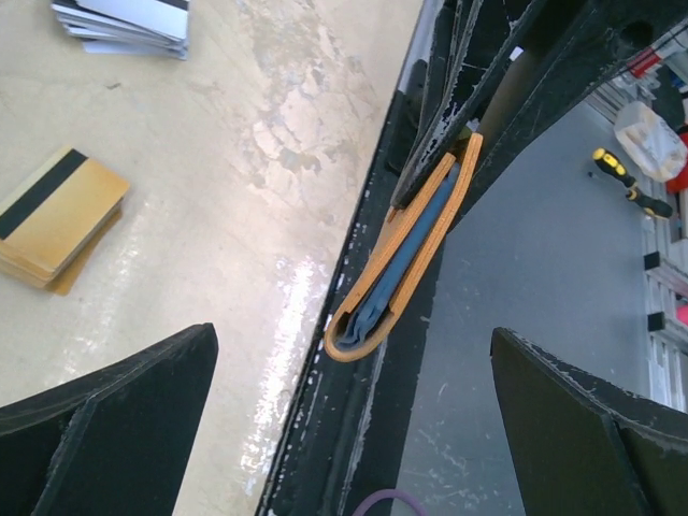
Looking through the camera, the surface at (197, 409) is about 13.5 centimetres away.
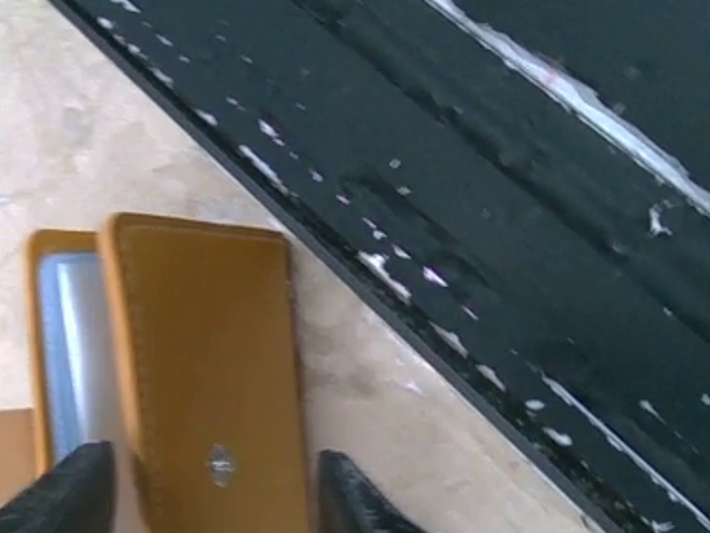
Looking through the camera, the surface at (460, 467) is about 20.9 centimetres away.
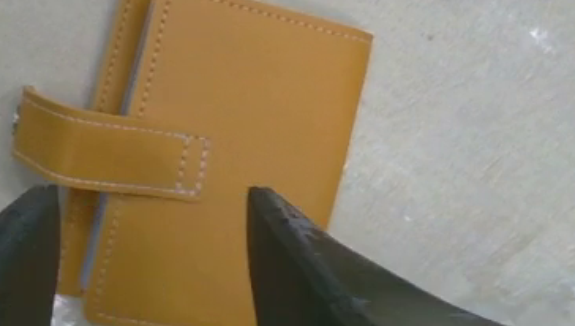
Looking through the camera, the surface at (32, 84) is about 20.8 centimetres away.
